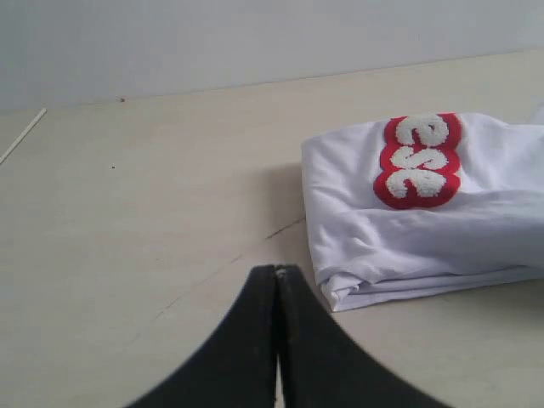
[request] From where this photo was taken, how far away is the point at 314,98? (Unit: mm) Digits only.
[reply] 619
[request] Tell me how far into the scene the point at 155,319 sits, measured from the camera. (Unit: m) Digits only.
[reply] 0.327
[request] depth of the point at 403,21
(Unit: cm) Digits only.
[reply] 63.2
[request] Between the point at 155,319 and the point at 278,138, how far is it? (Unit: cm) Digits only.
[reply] 28.3
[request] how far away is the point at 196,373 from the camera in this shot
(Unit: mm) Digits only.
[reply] 68
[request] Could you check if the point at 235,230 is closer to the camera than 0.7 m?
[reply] Yes.
